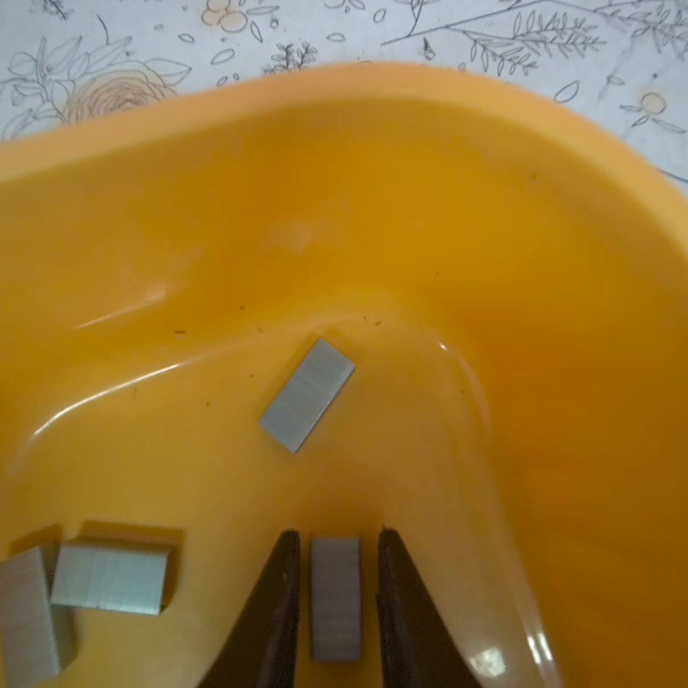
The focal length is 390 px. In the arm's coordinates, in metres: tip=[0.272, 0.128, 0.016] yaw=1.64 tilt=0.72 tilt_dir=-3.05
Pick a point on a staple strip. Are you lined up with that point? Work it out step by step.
Staple strip: pixel (336, 598)
Spot straight below the gripper: (336, 553)
Offset right in the picture: about 0.000 m
Offset up in the picture: about -0.009 m
Picture right, in the arm's axes = (cos(yaw), sin(yaw)) = (cos(1.64), sin(1.64)) = (-0.069, 0.998)
Picture up, in the arm's axes = (-sin(yaw), cos(yaw)) = (-0.998, -0.069)
Move = offset right * picture right + offset up * picture up = 0.000 * (-0.069, 0.998) + (-0.009) * (-0.998, -0.069) = (0.009, 0.001) m
New position = tip + move = (0.272, 0.128) + (0.009, 0.001) = (0.281, 0.129) m
Length of the move = sqrt(0.009^2 + 0.001^2) = 0.009 m
Lined up (within 0.02 m)? 0.009 < 0.02, so yes
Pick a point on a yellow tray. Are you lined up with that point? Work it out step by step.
Yellow tray: pixel (571, 178)
Spot straight below the gripper: (336, 553)
Offset right in the picture: about 0.034 m
Offset up in the picture: about 0.058 m
Picture right, in the arm's axes = (cos(yaw), sin(yaw)) = (cos(1.64), sin(1.64)) = (-0.069, 0.998)
Picture up, in the arm's axes = (-sin(yaw), cos(yaw)) = (-0.998, -0.069)
Move = offset right * picture right + offset up * picture up = 0.034 * (-0.069, 0.998) + 0.058 * (-0.998, -0.069) = (-0.060, 0.030) m
New position = tip + move = (0.272, 0.128) + (-0.060, 0.030) = (0.212, 0.158) m
Length of the move = sqrt((-0.060)^2 + 0.030^2) = 0.067 m
Lined up (within 0.02 m)? 0.067 >= 0.02, so no
